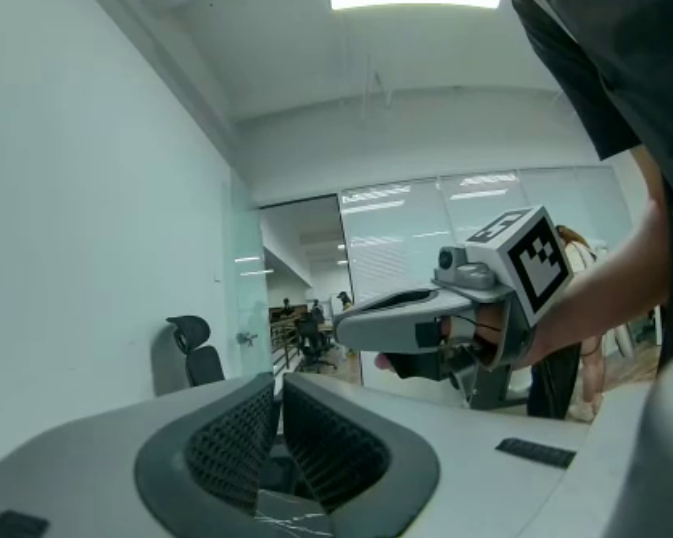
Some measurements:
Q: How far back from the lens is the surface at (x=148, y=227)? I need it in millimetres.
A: ~892 mm
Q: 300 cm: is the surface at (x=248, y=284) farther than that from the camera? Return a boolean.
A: false
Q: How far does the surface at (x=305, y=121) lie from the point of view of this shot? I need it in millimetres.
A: ~2345 mm
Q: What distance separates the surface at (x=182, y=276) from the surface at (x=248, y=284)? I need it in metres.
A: ~0.817 m
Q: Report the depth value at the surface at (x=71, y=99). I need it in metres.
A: ~0.419 m
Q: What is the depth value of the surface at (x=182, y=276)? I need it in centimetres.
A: ~114.0 cm
